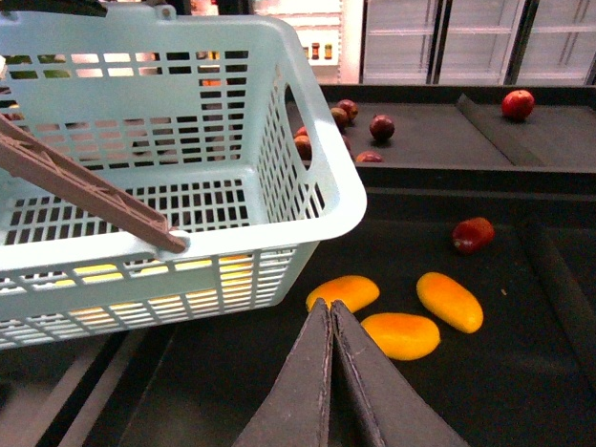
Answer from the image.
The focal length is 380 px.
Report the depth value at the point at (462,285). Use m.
I'd estimate 0.664 meters.
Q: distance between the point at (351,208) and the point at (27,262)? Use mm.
185 millimeters or so.
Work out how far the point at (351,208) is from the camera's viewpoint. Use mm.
The point at (351,208) sits about 247 millimeters away.
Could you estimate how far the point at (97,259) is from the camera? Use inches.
That's 7.9 inches.
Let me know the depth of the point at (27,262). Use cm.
I'd estimate 19.4 centimeters.
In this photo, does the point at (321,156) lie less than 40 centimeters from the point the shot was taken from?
yes
